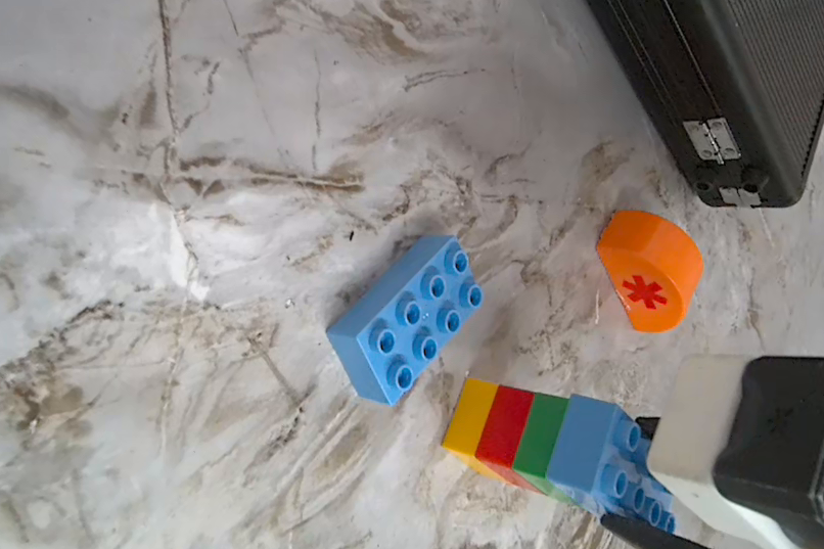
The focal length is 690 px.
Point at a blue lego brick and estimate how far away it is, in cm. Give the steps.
Pixel: (394, 332)
Edges: (350, 378), (468, 262)
Size in pixels = √((468 − 350)² + (378 − 262)²) = 165 px
Real size ≈ 6.5 cm
Depth = focal length × real size ÷ size in pixels = 690 × 6.5 ÷ 165 = 27.2 cm
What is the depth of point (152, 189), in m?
0.222
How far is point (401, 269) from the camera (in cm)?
27.9
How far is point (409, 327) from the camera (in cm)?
26.6
